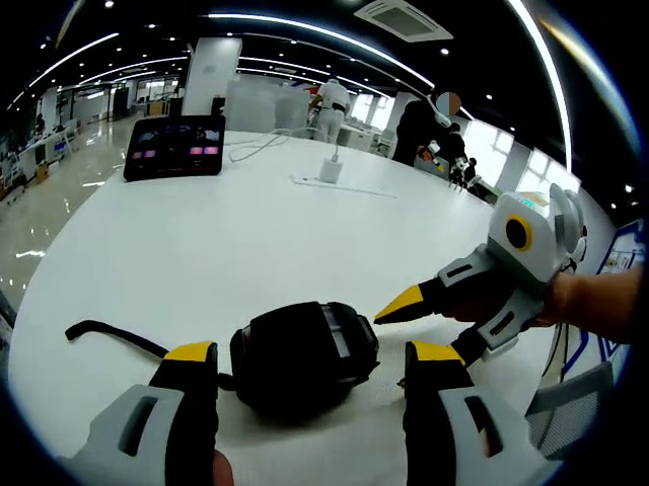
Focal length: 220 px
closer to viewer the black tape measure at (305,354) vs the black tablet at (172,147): The black tape measure
